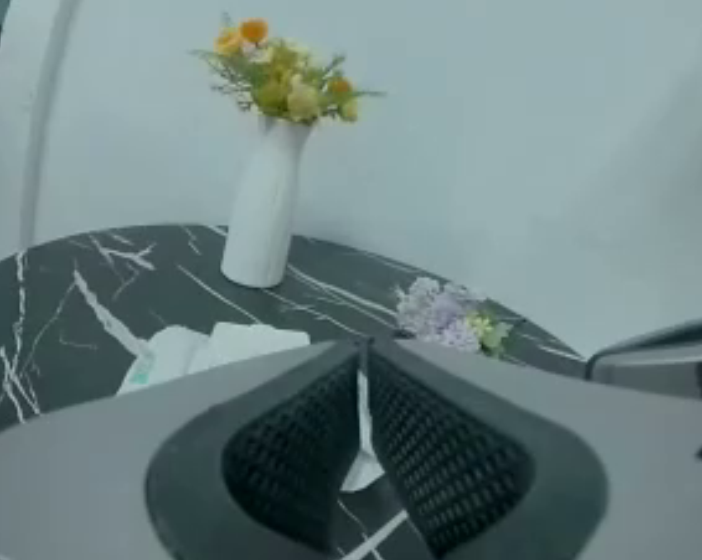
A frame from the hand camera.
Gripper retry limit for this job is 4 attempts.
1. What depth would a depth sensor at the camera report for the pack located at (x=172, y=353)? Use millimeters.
287
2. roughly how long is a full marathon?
About 42.2 km
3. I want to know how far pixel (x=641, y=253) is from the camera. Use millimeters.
476
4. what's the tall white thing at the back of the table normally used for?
It's normally used for holding cut flowers.
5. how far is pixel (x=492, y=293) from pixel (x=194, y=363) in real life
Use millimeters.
649
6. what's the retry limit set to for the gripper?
The retry limit is 4 attempts.
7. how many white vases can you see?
There is one white vase.
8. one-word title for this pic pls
Tabletop
